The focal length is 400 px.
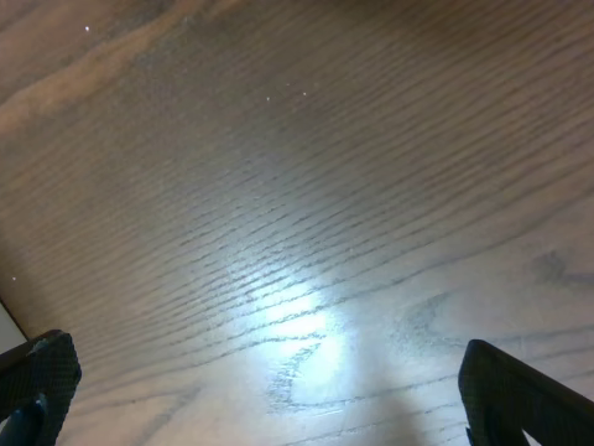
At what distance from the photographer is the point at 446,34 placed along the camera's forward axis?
0.185 metres

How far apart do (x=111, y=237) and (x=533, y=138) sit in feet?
0.735

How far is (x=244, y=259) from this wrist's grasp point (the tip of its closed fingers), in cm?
13.2

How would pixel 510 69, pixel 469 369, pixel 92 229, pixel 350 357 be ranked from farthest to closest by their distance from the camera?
pixel 350 357
pixel 92 229
pixel 510 69
pixel 469 369

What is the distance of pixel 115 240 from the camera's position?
0.222m

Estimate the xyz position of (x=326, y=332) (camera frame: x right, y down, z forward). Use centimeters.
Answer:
(1.6, 6.4, 23.8)

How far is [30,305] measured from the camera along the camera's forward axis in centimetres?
23.7

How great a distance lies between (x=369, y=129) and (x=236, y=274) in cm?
10.6

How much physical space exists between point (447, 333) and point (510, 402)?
0.165 m

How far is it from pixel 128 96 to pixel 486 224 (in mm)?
194

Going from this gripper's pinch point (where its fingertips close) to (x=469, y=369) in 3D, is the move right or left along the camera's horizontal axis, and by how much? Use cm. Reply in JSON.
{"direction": "right", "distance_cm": 4.7}

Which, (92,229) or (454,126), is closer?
(454,126)

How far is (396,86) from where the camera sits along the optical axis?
193 millimetres

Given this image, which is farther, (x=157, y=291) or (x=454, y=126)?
(x=157, y=291)

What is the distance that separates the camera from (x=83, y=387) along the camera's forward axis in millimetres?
257

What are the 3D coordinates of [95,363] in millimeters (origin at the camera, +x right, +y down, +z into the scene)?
(-131, 91, 250)

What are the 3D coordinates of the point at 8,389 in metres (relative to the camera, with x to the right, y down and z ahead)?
(-0.053, 0.031, 0.069)

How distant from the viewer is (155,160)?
0.206 metres

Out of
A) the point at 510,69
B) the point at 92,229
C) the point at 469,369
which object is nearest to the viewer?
the point at 469,369

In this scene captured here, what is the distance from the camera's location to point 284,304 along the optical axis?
0.232 meters

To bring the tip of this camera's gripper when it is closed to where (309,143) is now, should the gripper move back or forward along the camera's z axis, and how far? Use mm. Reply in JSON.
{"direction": "forward", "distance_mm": 108}

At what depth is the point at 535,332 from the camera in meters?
0.234

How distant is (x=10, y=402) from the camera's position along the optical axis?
0.226ft

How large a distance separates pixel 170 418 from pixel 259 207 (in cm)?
16.1

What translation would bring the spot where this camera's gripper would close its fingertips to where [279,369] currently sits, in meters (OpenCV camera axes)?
(-0.003, 0.056, 0.153)

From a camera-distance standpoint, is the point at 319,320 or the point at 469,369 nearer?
the point at 469,369

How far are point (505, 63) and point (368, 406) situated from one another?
0.204 metres
